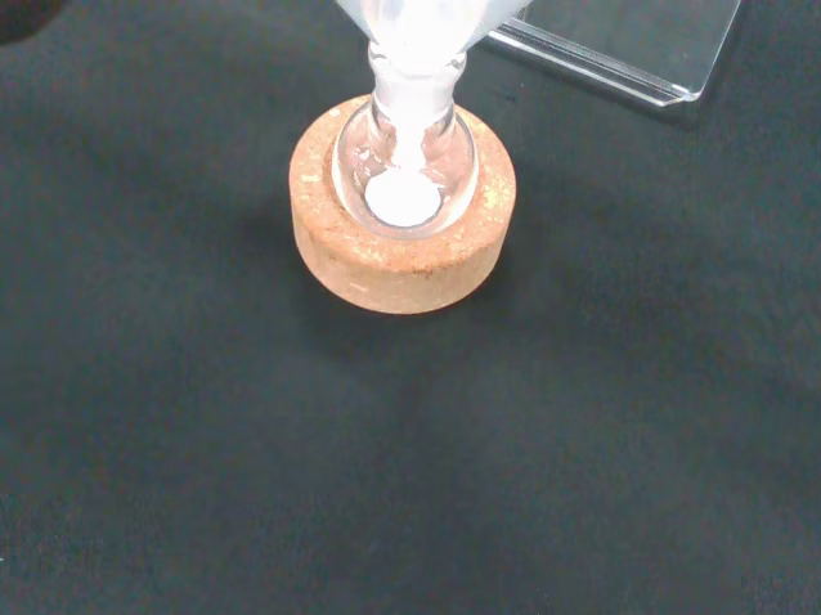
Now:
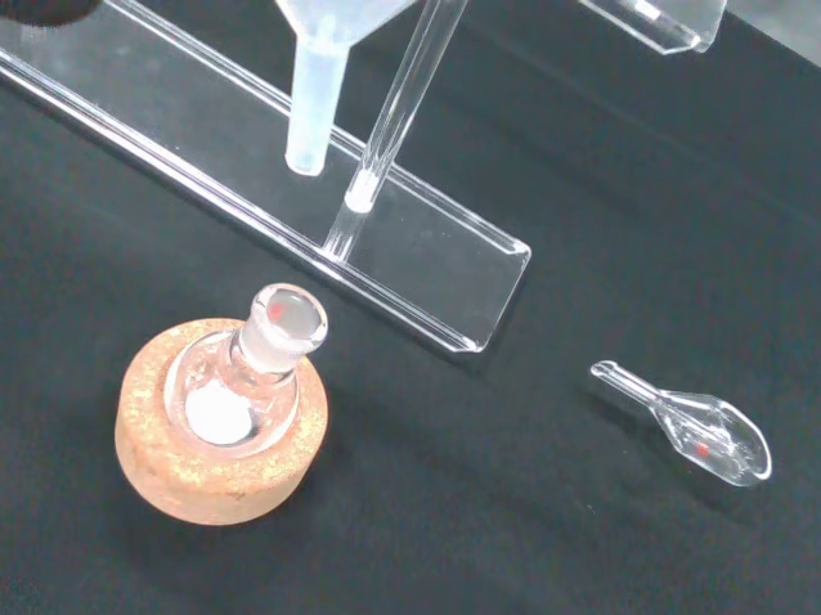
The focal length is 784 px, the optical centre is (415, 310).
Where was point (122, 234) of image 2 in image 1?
[269, 27]
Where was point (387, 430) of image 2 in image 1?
[590, 201]
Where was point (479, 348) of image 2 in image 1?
[693, 95]
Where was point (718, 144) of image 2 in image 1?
out of view
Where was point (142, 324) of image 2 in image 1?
[303, 118]
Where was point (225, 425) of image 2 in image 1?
[400, 199]
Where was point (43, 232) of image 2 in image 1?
[189, 35]
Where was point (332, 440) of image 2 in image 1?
[525, 220]
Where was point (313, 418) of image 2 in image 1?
[499, 187]
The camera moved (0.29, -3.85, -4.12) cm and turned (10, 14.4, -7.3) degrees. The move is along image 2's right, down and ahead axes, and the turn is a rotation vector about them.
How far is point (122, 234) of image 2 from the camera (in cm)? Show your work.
Same point in image 1: (269, 27)
Lens distortion: small
Corrected for the turn = (269, 27) rotated by (-10, -14.4, 7.3) degrees = (95, 130)
Parallax in y = 130 - 234 = -104 px
Pixels from centre = 130 - 310 = -180 px
Depth = (focal length * move down - pixels from centre * move ahead) / parallax = (784 * (-3.85) - (-180) * (-4.12)) / (-104) = (-3018.4 - 741.6) / (-104) = -3760 / (-104) = 36.2 cm
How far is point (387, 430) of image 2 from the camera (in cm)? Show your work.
Same point in image 1: (590, 201)
Lens distortion: small
Corrected for the turn = (590, 201) rotated by (-10, -14.4, 7.3) degrees = (393, 350)
Parallax in y = 350 - 430 = -80 px
Pixels from centre = 350 - 310 = 40 px
Depth = (focal length * move down - pixels from centre * move ahead) / parallax = (784 * (-3.85) - 40 * (-4.12)) / (-80) = (-3018.4 - (-164.8)) / (-80) = -2853.6 / (-80) = 35.7 cm
